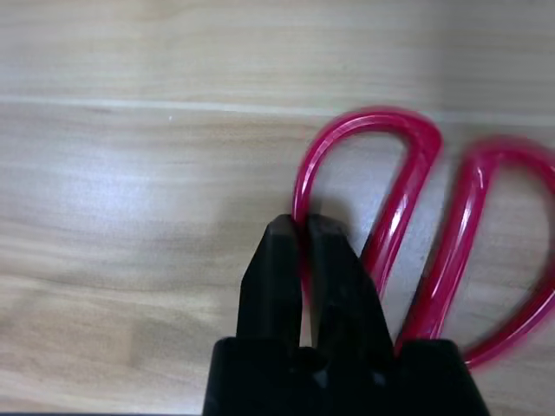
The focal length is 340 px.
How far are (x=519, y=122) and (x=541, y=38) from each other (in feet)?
0.099

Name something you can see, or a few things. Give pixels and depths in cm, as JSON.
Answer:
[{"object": "red-handled scissors", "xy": [406, 196], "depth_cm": 11.7}]

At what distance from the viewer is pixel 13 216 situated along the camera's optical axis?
0.145 m

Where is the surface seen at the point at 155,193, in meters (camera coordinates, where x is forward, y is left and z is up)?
(0.136, 0.048, 0.006)

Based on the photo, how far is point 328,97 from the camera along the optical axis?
12.8 centimetres

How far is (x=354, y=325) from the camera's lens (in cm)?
6.9

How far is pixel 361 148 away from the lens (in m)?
0.125

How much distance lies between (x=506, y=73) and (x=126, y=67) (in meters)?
0.147

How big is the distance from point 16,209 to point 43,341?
5.7 centimetres

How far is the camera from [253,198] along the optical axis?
129 millimetres

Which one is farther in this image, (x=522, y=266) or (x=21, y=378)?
(x=21, y=378)

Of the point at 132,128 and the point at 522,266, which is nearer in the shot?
the point at 522,266

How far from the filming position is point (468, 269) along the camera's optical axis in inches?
4.51

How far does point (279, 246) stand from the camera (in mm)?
95

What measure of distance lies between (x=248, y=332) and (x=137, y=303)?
0.077 meters

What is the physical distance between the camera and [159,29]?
14.3 centimetres

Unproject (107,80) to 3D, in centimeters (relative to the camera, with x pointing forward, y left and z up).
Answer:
(14.5, 7.2, 5.5)
